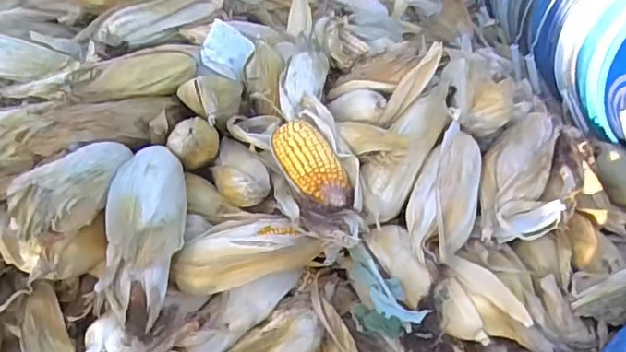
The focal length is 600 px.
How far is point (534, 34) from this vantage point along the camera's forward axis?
3.890 ft

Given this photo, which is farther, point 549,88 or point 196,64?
point 549,88

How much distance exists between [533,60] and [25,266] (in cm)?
95.9

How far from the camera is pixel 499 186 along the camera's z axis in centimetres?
66.0

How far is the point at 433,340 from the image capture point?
0.555 metres

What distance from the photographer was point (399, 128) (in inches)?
27.33

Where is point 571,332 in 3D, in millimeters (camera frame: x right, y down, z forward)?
(259, 157, 601)

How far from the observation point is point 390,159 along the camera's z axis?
25.77 inches

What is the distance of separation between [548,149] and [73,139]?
540 millimetres

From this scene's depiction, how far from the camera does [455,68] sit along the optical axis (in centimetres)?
80.8

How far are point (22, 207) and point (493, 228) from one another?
452mm

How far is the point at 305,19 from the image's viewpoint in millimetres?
918

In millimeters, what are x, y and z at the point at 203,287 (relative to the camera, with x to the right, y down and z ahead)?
(-107, 109, 587)

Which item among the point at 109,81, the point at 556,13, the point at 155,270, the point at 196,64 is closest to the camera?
the point at 155,270

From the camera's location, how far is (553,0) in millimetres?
1139

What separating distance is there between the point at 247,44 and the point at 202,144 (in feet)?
0.783

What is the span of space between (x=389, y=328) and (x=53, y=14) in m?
0.644

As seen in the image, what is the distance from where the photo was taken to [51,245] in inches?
21.34

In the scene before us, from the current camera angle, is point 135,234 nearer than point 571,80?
Yes

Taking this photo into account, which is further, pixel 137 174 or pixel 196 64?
pixel 196 64

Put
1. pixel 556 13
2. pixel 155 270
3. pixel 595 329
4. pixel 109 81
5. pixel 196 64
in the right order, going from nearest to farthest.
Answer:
pixel 155 270 < pixel 595 329 < pixel 109 81 < pixel 196 64 < pixel 556 13

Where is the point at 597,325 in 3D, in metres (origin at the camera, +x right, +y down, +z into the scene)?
(0.290, 0.153, 0.610)

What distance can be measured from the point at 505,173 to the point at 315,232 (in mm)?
231
